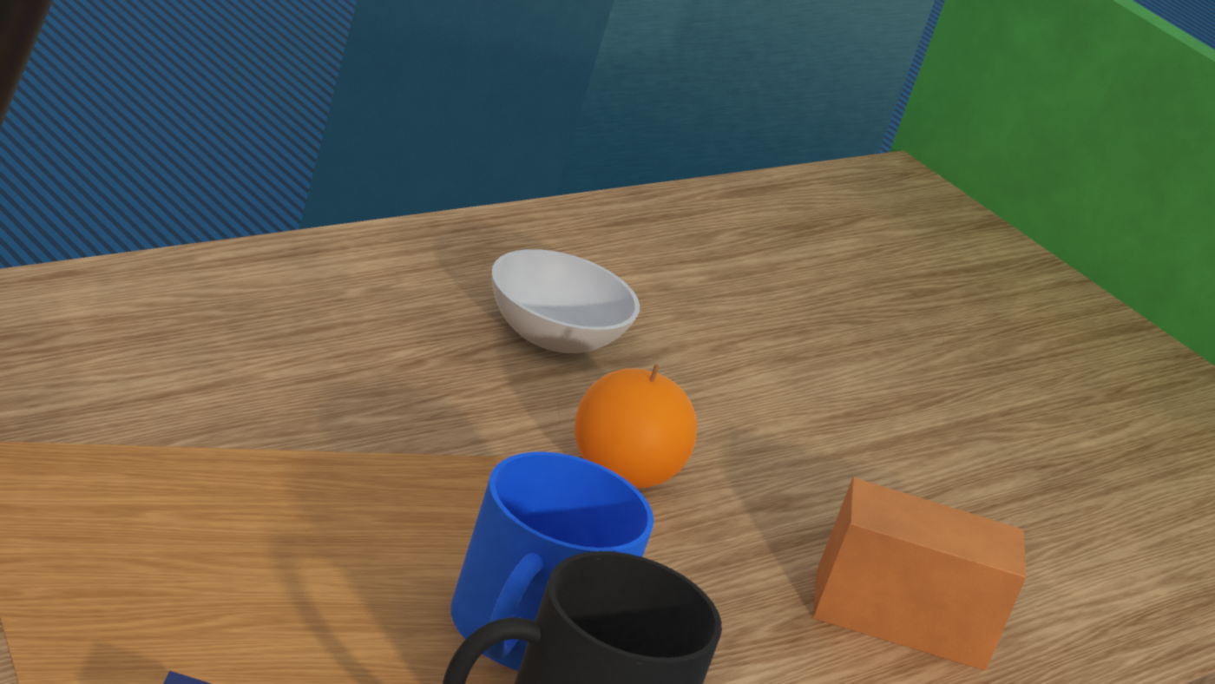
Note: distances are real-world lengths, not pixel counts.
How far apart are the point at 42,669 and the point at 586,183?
152.2cm

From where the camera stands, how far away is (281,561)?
1326 mm

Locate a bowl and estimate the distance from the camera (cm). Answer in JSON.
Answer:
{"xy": [562, 300], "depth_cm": 163.4}

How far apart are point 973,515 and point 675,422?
0.558 ft

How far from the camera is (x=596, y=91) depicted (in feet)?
8.546

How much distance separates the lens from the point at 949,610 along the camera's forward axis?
4.612ft

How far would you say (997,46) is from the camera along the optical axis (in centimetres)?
194.3

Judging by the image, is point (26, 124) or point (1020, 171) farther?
point (26, 124)

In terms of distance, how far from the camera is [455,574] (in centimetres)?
135.9

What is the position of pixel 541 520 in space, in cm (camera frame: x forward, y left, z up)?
(135.4, 3.4, -9.2)

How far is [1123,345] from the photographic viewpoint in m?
1.829

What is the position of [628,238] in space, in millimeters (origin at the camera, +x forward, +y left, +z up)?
(1757, -14, 69)

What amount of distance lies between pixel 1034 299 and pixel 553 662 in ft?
2.550

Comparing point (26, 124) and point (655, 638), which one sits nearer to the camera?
point (655, 638)

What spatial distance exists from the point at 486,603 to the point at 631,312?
1.139ft

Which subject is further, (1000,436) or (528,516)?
(1000,436)

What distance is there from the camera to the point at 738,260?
1774mm

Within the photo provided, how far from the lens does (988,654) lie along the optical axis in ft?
4.644
